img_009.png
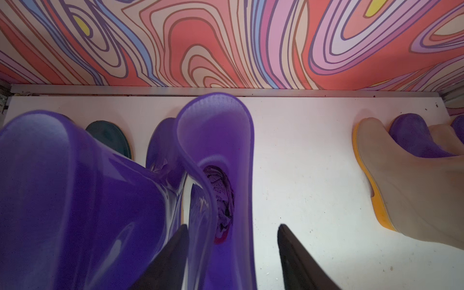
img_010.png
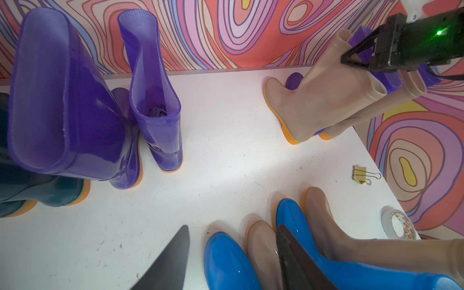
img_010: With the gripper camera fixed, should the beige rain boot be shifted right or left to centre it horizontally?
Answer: left
